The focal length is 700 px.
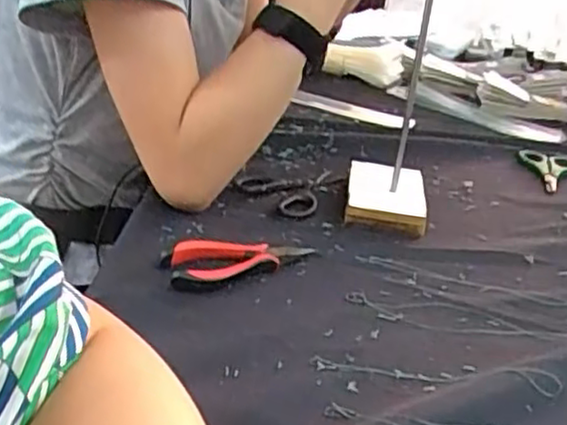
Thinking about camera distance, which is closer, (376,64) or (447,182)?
(447,182)

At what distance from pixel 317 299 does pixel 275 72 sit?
0.18 m

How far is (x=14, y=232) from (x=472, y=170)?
1.789 ft

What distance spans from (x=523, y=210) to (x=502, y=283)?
0.16 m

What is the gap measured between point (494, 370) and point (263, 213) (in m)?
0.24

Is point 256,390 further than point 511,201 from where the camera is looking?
No

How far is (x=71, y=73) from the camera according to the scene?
0.61 meters

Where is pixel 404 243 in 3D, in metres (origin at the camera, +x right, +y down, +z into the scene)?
(0.100, 0.026, 0.584)

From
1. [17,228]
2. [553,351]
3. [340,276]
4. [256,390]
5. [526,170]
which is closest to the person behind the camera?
[17,228]

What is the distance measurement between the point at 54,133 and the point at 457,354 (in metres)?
0.41

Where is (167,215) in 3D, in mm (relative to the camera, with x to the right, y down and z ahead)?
(-96, 3, 579)

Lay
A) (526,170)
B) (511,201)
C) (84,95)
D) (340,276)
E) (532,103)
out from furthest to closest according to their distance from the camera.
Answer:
(532,103), (526,170), (511,201), (84,95), (340,276)

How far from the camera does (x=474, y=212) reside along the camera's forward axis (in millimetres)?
676

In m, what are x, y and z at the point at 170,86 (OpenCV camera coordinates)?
(-0.087, -0.096, 0.537)

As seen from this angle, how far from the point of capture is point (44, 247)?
28.6cm

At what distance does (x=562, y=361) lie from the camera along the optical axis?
1.509 ft

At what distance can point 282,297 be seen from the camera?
50.2 centimetres

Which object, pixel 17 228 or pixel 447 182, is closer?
pixel 17 228

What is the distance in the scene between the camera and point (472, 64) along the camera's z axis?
1034mm

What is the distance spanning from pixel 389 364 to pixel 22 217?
250 mm

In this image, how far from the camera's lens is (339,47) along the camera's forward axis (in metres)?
0.95

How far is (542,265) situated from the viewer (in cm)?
58.6

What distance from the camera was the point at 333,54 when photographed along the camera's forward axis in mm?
967
